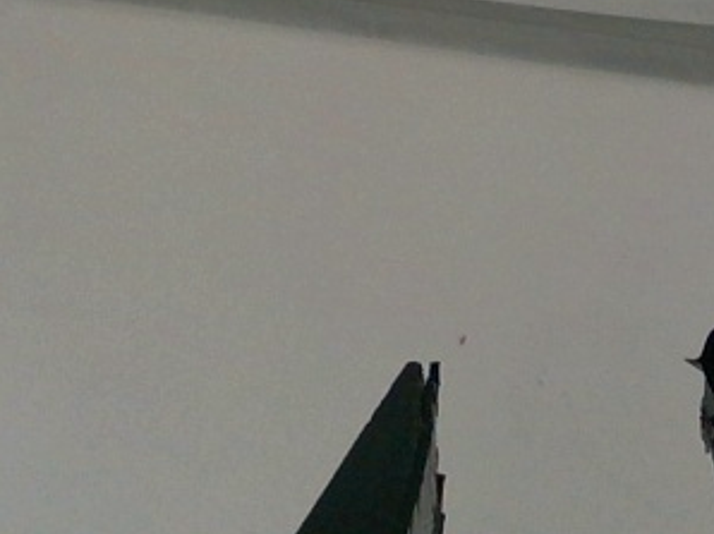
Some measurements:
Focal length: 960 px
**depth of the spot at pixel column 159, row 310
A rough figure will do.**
73 cm

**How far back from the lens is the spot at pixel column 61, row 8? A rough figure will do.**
81 cm

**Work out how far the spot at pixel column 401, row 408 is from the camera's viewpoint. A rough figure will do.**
9 cm

